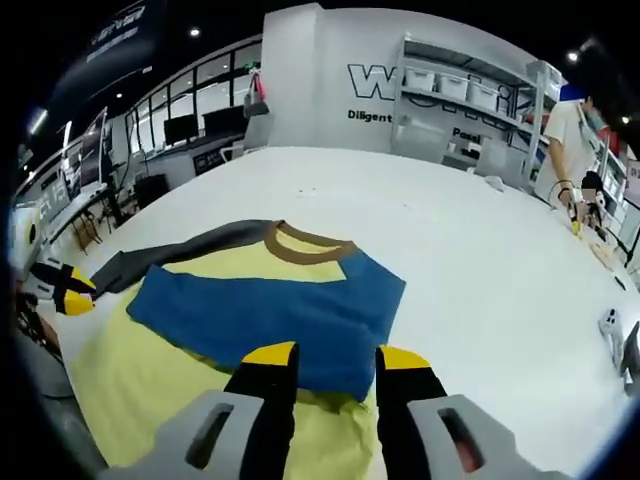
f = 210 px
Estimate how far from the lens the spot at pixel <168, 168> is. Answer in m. 1.680 metres
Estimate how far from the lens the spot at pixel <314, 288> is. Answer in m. 0.231 metres
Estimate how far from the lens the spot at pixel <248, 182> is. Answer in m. 0.537 metres
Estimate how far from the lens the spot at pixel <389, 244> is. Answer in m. 0.310 metres
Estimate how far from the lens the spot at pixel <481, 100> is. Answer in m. 1.228 metres
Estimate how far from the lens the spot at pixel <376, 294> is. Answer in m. 0.224 metres
